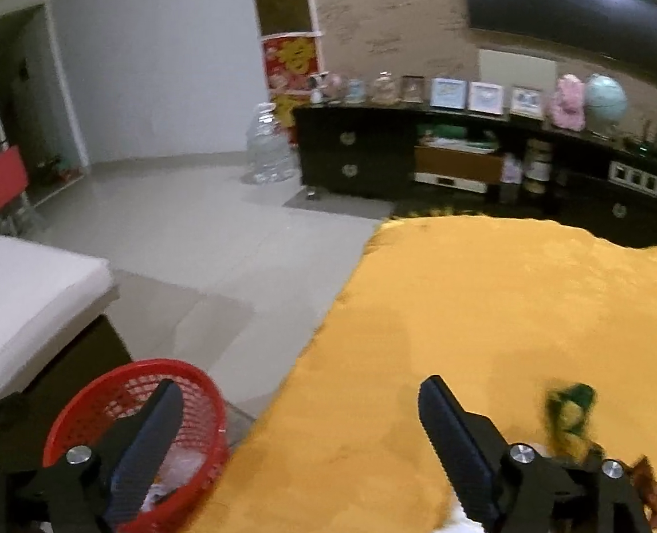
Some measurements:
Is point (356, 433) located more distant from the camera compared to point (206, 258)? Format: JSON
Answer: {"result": false}
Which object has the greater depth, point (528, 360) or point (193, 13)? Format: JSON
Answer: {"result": "point (193, 13)"}
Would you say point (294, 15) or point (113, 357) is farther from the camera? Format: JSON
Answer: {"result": "point (294, 15)"}
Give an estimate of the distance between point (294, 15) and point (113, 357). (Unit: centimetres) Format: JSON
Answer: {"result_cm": 176}
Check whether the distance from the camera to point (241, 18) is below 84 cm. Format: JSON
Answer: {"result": false}
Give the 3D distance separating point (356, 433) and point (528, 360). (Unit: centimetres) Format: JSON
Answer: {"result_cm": 20}
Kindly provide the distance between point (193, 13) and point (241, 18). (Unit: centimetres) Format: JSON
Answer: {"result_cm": 39}
